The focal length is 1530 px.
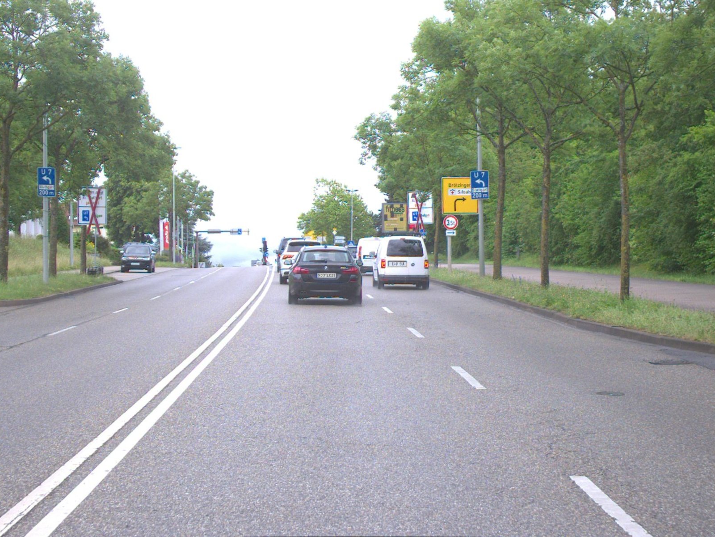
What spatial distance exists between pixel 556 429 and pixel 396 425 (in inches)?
53.2

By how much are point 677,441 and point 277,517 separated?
4703mm

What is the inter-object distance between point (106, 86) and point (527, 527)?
3895 cm

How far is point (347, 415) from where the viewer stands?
13.9 meters

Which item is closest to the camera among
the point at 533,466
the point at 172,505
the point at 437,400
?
the point at 172,505

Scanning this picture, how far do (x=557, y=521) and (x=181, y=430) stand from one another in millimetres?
4644

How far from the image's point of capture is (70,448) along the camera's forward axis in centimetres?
1145

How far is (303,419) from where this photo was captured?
1339 cm

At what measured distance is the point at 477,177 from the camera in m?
62.6

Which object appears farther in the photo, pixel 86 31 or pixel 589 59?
pixel 86 31

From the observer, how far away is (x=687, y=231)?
50722mm

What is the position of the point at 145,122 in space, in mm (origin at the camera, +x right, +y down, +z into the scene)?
(-6826, -4674, 49393)

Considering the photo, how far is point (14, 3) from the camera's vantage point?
44.6 meters

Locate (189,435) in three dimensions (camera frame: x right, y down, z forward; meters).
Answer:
(-1.33, 1.31, 12.13)

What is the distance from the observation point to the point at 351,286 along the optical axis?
3712 centimetres

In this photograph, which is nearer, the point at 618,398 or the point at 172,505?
the point at 172,505

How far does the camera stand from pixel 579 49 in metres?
27.9

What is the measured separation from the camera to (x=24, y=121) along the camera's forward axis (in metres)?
48.1

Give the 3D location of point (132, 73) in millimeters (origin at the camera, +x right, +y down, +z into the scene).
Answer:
(-6757, -5816, 45881)

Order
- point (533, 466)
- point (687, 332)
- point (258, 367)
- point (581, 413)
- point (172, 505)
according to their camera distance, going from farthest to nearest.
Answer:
point (687, 332) > point (258, 367) > point (581, 413) > point (533, 466) > point (172, 505)

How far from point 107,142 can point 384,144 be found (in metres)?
20.9

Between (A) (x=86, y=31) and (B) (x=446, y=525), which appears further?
(A) (x=86, y=31)

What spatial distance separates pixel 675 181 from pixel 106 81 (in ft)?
63.1
